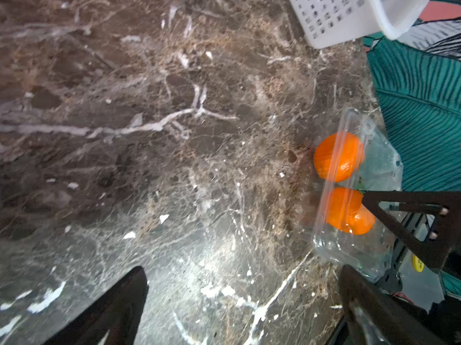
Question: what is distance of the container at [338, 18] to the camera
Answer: 246 mm

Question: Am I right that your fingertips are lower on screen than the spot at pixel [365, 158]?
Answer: yes

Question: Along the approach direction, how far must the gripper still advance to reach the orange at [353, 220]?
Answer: 112 mm

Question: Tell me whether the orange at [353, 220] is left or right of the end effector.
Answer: right

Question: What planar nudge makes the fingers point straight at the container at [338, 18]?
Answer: right 122 mm and up 130 mm

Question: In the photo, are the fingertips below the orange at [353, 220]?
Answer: yes

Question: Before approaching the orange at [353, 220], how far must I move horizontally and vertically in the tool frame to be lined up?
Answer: right 130 mm and down 67 mm

